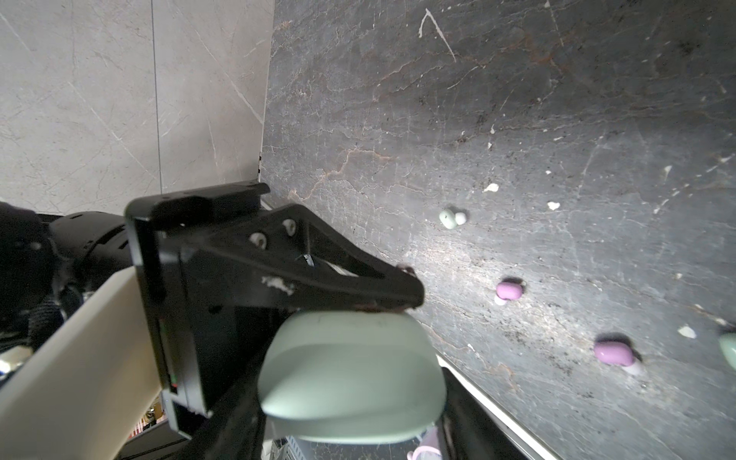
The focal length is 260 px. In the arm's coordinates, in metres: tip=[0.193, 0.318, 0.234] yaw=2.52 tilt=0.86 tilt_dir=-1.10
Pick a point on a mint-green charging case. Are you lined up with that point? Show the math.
Mint-green charging case: pixel (350, 378)
Where the gripper would land if lowered vertically: (349, 378)
Gap right in the image ≈ 0.012 m
Gap up in the image ≈ 0.011 m
Image right, in the arm's axes = (cos(yaw), sin(yaw)) = (cos(2.52), sin(2.52)) = (-0.813, 0.582)
Image up, in the arm's axes = (-sin(yaw), cos(yaw)) = (-0.582, -0.813)
Move = gap right × image right + gap up × image up = 0.012 × (-0.813, 0.582) + 0.011 × (-0.582, -0.813) = (-0.016, -0.002) m
New position = tip + move = (0.193, 0.318) + (-0.016, -0.002) = (0.177, 0.316) m
Distance to move = √((-0.016)² + (-0.002)²) = 0.016 m
Lined up (within 0.02 m)? 0.016 < 0.02, so yes
